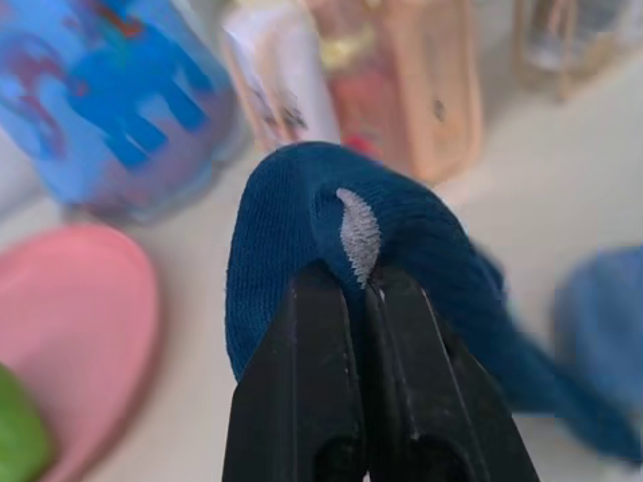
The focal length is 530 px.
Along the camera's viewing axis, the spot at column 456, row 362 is 6.8 cm out.
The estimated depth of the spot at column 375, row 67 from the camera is 26.1 cm.
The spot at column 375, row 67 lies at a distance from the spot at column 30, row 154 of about 24.8 cm.
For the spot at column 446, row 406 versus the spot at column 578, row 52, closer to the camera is the spot at column 446, row 406.
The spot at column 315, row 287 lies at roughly 7.8 cm from the camera.
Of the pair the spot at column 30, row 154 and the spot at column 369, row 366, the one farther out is the spot at column 30, row 154.
